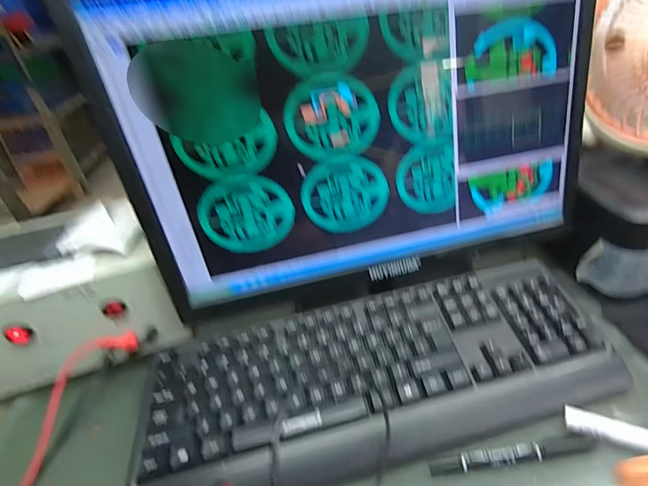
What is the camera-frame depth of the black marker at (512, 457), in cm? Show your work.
Opposite edges: (428, 468), (596, 440)
Real size across the view ~ 13.9 cm
Size in pixels = sqrt((596 - 428)**2 + (468 - 440)**2) = 170 px
Focal length ~ 390 px
Distance from the camera = focal length * real size / size in pixels = 390 * 13.9 / 170 = 31.9 cm
